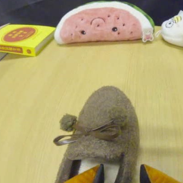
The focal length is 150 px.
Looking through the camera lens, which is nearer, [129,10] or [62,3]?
[129,10]

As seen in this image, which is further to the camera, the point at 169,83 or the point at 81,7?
the point at 81,7

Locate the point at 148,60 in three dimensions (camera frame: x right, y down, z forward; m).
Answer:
(0.136, -0.091, 0.335)

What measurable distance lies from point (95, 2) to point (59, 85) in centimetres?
29.3

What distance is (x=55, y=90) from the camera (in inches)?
12.38

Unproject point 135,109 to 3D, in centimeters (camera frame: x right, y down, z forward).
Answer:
(7.4, 3.6, 24.2)

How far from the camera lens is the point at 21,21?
2.238 feet

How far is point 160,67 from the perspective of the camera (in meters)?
0.308

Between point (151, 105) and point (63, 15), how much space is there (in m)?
0.666

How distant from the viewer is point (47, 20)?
26.18 inches

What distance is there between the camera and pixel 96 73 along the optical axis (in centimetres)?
33.0

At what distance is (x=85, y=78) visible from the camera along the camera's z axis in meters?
0.323

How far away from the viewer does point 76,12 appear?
1.209ft

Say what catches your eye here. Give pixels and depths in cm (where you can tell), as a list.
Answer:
- fuzzy grey-brown shoe (106, 126)
- watermelon-slice plush (104, 22): 36.1 cm

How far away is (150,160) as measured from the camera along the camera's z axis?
17.3cm

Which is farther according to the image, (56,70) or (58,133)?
(56,70)

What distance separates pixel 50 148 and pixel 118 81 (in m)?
0.198

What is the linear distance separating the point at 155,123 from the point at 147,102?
1.99 inches
